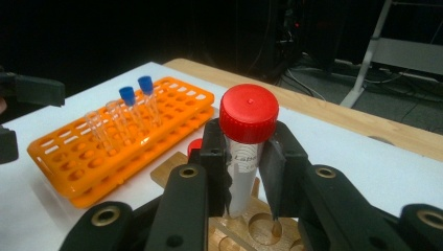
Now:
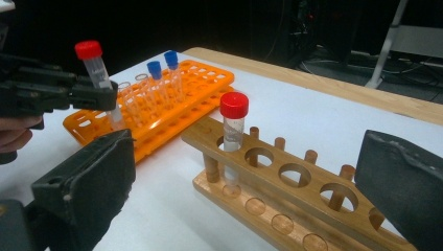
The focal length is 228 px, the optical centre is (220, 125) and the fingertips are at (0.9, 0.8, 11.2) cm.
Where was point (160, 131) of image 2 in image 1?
[135, 157]
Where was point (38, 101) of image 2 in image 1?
out of view
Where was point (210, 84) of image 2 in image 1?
[189, 105]
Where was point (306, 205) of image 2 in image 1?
out of view
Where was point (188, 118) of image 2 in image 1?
[165, 143]
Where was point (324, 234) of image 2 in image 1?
out of view
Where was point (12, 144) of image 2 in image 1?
out of view
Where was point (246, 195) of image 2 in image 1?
[219, 233]
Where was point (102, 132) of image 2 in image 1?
[70, 160]
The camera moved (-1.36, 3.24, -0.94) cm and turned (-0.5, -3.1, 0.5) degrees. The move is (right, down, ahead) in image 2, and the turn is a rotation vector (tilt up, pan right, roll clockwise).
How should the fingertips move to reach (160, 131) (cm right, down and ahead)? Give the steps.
Same point in image 1: (135, 157)
Lens distortion: small
With the camera's turn undone = (135, 157) rotated by (0.5, 3.1, -0.5) degrees = (149, 155)
Parallax in y = 155 - 131 = 24 px
Pixels from centre = 155 - 125 = 30 px
Depth = (focal length × move down - pixels from centre × move ahead) / parallax = (228 × 3.24 - 30 × (-0.94)) / 24 = (738.72 - (-28.2)) / 24 = 766.92 / 24 = 32.0 cm
Right of the camera ≈ -8.5 cm
Down from the camera ≈ 0.7 cm
Offset = (right, down, depth) - fingertips = (-8.5, 0.7, 32.0) - (0.9, 0.8, 11.2) = (-9.4, -0.1, 20.8) cm
Is that point where the fingertips would close? no
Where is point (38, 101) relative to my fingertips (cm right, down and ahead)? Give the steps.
Same point in image 1: out of view, so can't triangulate
Estimated depth ≈ 19.4 cm
Right of the camera ≈ -15.7 cm
Down from the camera ≈ -2.1 cm
Offset = (right, down, depth) - fingertips = (-15.7, -2.1, 19.4) - (0.9, 0.8, 11.2) = (-16.6, -2.9, 8.2) cm
Is that point where the fingertips would close? no
